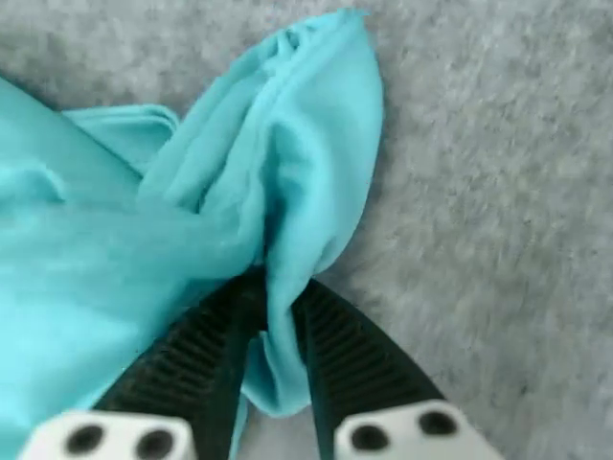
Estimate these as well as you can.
Compute the depth of the cloth @ (287,193) in camera coordinates.
Answer:
11.3 cm.
I'd like the distance from the camera to pixel (305,77).
Answer:
10.6 cm.
Which is closer to the camera if you compare pixel (398,98) and pixel (443,379)?
Answer:
Pixel (398,98).
So how far away from us is pixel (548,95) in this picture?
Answer:
12.0 cm.
What distance is pixel (564,34) from the camera at?
Answer:
11.5 cm.
